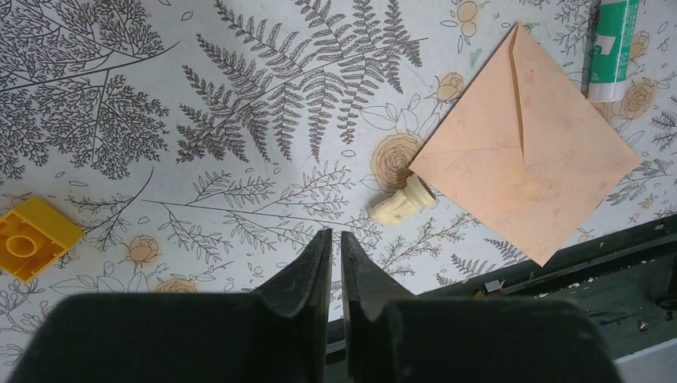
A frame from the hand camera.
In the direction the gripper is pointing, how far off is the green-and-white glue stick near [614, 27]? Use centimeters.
Around 13.3cm to go.
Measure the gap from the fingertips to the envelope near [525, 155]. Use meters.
Estimated at 0.171m.
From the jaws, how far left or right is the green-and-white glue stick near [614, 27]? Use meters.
About 0.172m right, I think.
